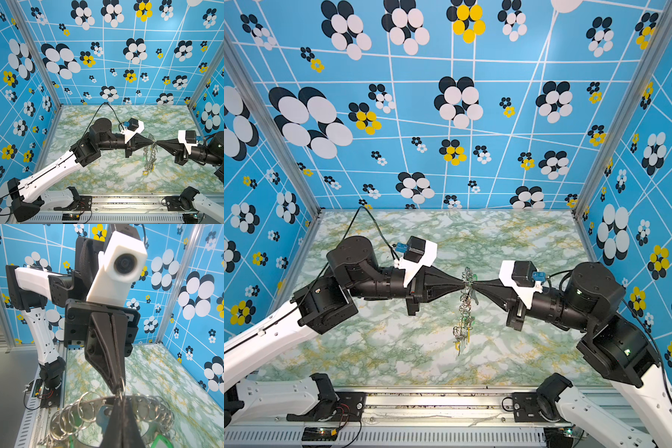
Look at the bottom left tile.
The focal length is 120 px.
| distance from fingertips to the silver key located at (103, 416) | 1.0 inches |
